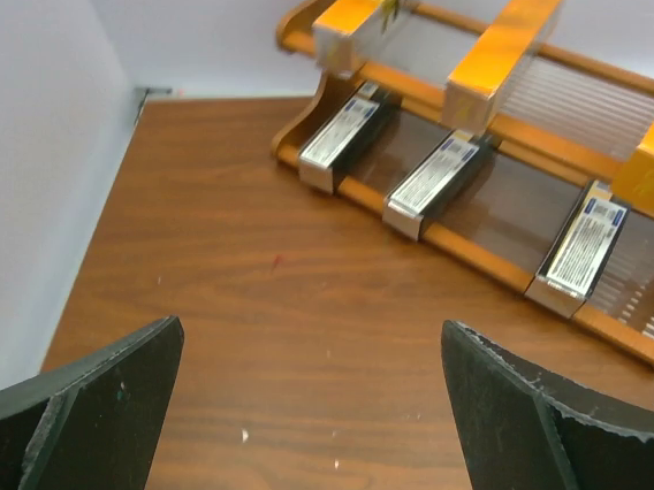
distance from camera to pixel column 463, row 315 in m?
0.461 meters
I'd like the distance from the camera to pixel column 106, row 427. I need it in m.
0.099 meters
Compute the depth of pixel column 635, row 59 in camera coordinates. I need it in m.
0.645 meters
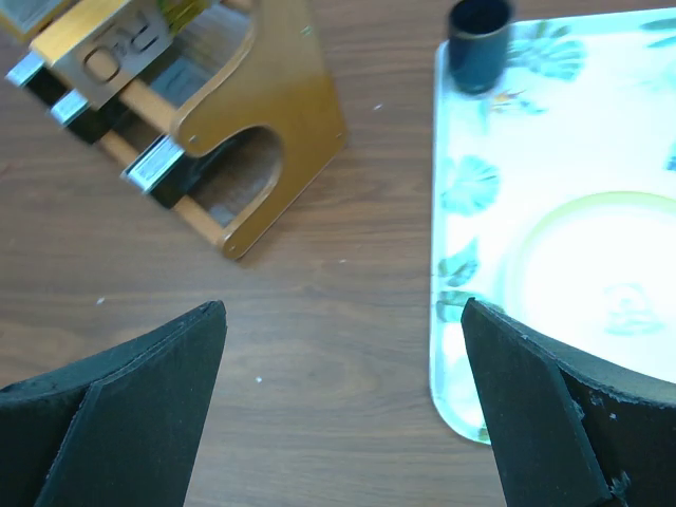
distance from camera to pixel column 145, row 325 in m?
0.435 meters
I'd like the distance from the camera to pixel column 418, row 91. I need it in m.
0.479 meters
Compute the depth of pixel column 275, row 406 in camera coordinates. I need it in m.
0.378 meters
